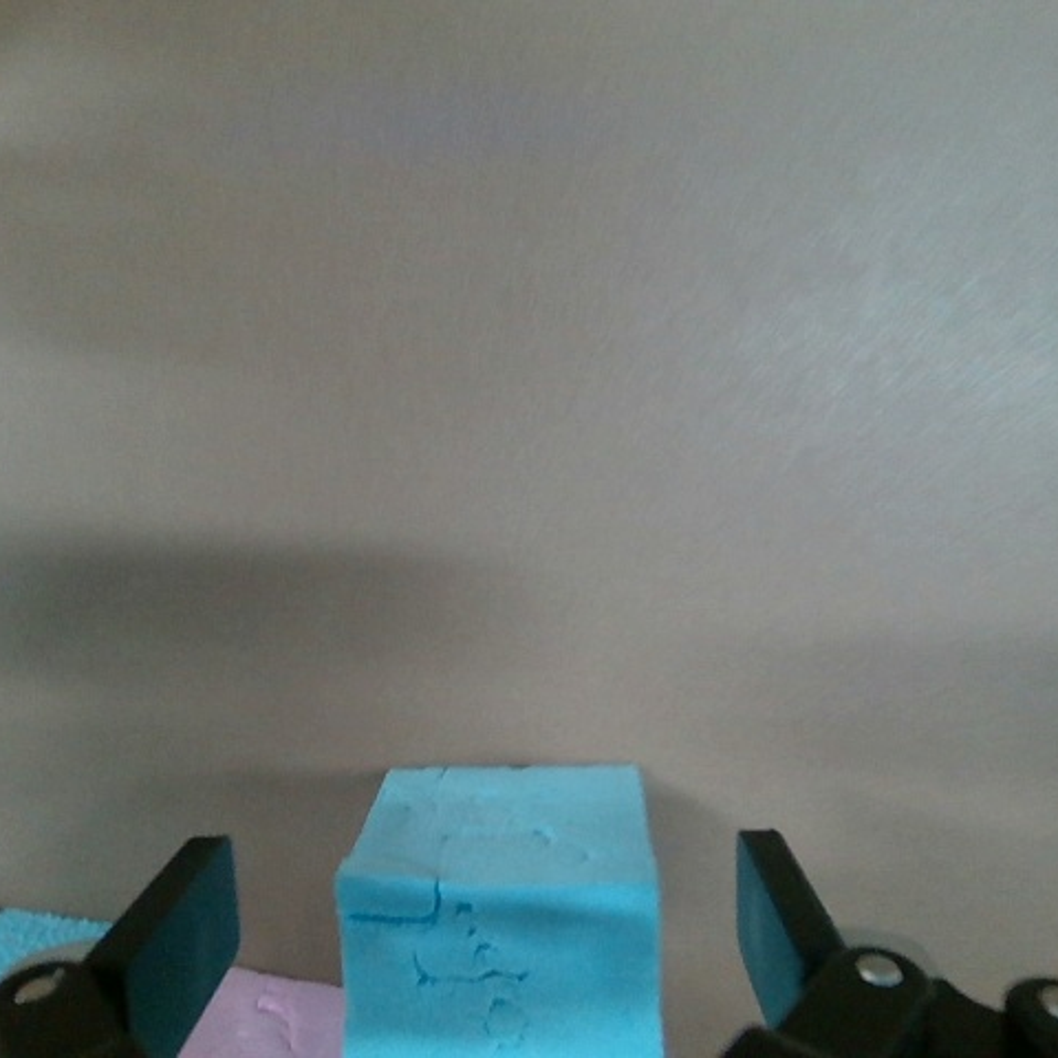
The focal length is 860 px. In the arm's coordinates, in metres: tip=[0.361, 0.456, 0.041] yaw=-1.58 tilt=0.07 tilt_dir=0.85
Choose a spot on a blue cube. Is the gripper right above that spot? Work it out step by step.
Blue cube: pixel (497, 918)
Going straight down, the gripper lands at: (489, 842)
Error right in the picture: about 0.003 m
Error up in the picture: about -0.006 m
Picture right, in the arm's axes = (cos(yaw), sin(yaw)) = (cos(-1.58), sin(-1.58)) = (-0.009, -1.000)
Picture up, in the arm's axes = (-sin(yaw), cos(yaw)) = (1.000, -0.009)
Move = error right * picture right + error up * picture up = 0.003 * (-0.009, -1.000) + (-0.006) * (1.000, -0.009) = (-0.006, -0.003) m
New position = tip + move = (0.361, 0.456) + (-0.006, -0.003) = (0.355, 0.453) m
Length of the move = sqrt((-0.006)^2 + (-0.003)^2) = 0.007 m
Lined up (within 0.02 m)? 0.007 < 0.02, so yes
